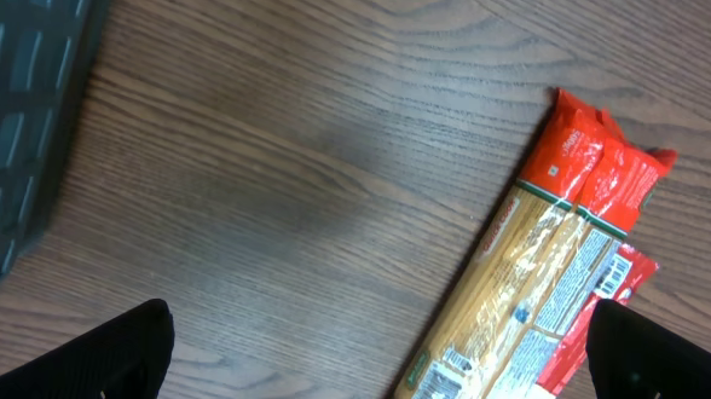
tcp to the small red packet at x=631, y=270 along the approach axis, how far About 16.2 centimeters.
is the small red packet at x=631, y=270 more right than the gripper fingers Yes
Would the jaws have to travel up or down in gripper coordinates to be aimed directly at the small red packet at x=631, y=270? Down.
